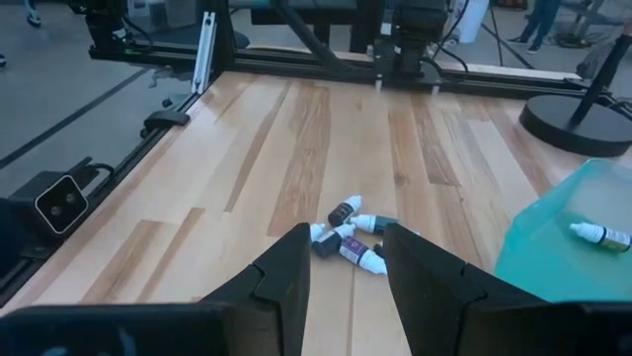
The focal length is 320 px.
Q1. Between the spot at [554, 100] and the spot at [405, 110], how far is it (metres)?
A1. 0.256

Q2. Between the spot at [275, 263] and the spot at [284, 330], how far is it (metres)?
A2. 0.015

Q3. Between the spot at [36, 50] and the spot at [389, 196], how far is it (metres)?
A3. 3.852

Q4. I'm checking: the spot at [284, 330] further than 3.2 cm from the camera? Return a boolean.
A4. true

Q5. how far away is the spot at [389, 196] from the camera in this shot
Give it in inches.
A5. 14.7

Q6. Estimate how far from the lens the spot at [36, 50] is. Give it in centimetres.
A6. 290.4

